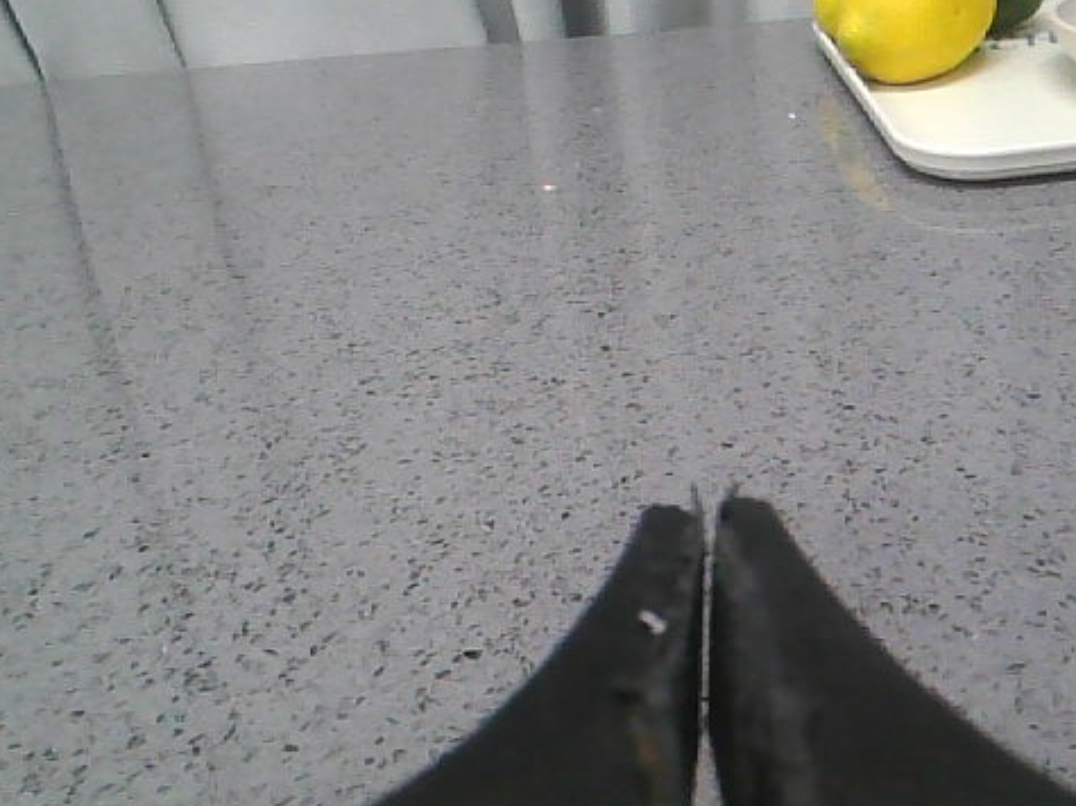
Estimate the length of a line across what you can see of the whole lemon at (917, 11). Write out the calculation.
Actual size: about 7.3 cm
Opposite edges: (839, 11), (993, 11)
Size in pixels = 993 - 839 = 154 px
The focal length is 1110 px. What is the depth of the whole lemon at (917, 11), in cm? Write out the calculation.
Depth = focal length * actual size / size in pixels = 1110 * 7.3 / 154 = 52.6 cm
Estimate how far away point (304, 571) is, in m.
0.240
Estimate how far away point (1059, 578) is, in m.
0.214
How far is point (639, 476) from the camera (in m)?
0.259
